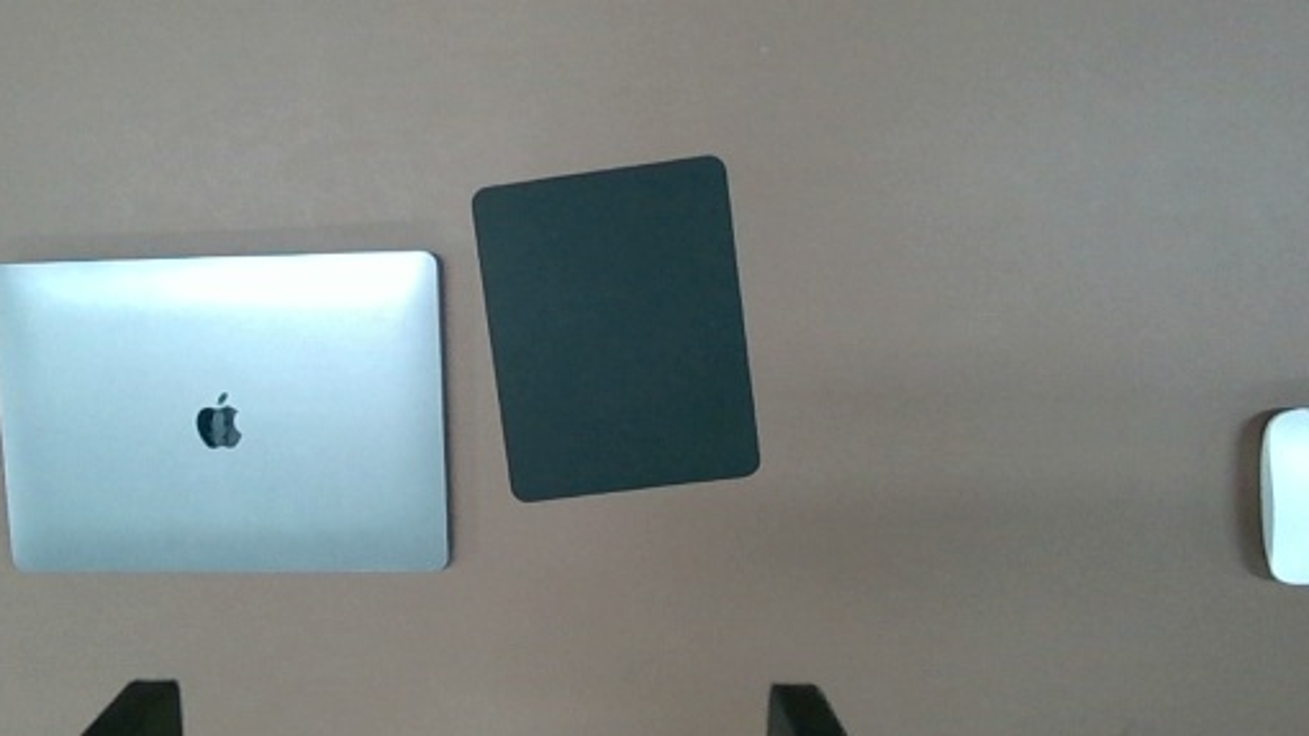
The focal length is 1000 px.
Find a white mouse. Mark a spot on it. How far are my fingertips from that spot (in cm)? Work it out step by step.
Where the fingertips would meet: at (474, 735), depth: about 16.4 cm
White mouse: at (1307, 439), depth: about 60.5 cm
Ahead = object depth - fingertip depth = 60.5 - 16.4 = 44.1 cm
Right of the fingertips: about 48.4 cm
Down from the fingertips: about -1.3 cm
Straight-line distance = sqrt(ahead^2 + right^2 + down^2) = sqrt(44.1^2 + 48.4^2 + (-1.3)^2) = 65.5 cm
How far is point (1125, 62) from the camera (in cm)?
61.4
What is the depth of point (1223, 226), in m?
0.620
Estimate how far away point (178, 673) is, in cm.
69.1
